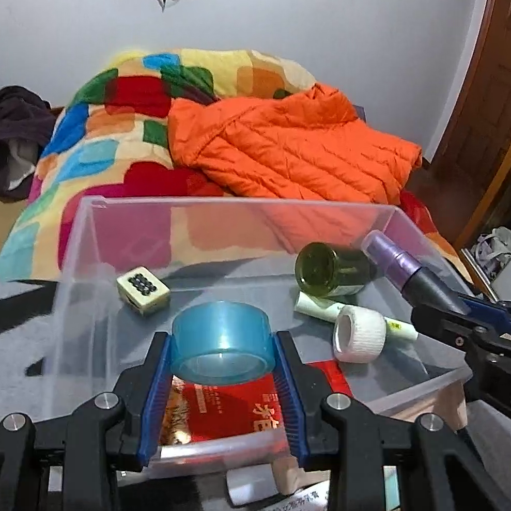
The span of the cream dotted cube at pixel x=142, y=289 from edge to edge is 0.038 m.
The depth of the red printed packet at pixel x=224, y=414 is 0.149 m.
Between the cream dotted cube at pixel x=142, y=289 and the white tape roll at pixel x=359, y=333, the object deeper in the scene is the cream dotted cube.
